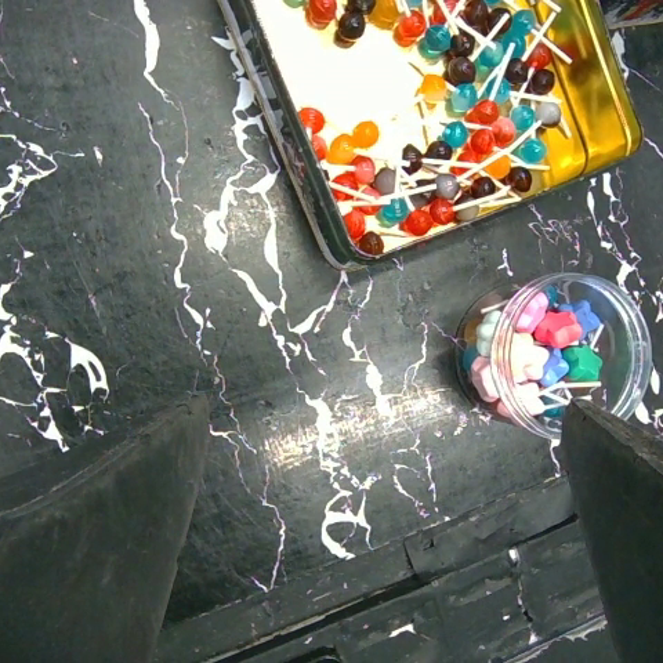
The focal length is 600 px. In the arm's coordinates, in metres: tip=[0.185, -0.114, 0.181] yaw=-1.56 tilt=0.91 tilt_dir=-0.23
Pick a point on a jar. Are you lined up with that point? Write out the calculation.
Jar: pixel (620, 339)
Spot straight below the gripper: (290, 370)
Error right in the picture ≈ 0.180 m
Error up in the picture ≈ 0.016 m
Picture right, in the arm's axes = (cos(yaw), sin(yaw)) = (cos(-1.56), sin(-1.56)) = (0.011, -1.000)
Picture up, in the arm's axes = (-sin(yaw), cos(yaw)) = (1.000, 0.011)
Move = error right × picture right + error up × picture up = 0.180 × (0.011, -1.000) + 0.016 × (1.000, 0.011) = (0.018, -0.180) m
Target = tip + move = (0.185, -0.114) + (0.018, -0.180) = (0.203, -0.294) m
Distance to move = √(0.018² + (-0.180)²) = 0.181 m
Lined up (within 0.02 m)? 0.181 ≥ 0.02, so no
